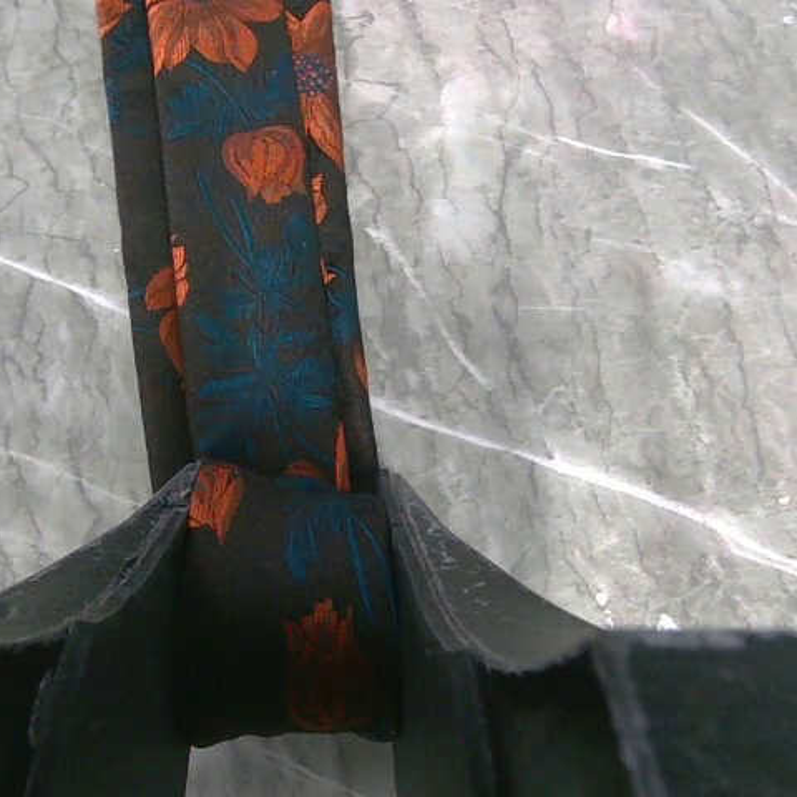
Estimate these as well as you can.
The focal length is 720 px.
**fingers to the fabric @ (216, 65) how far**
My estimate: 3.8in.

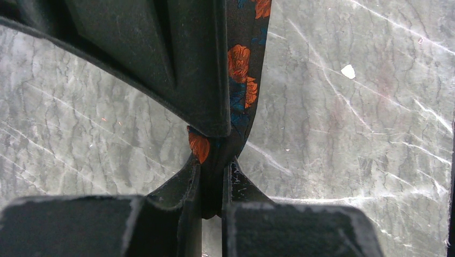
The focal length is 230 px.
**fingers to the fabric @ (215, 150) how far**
My estimate: 0.8in.

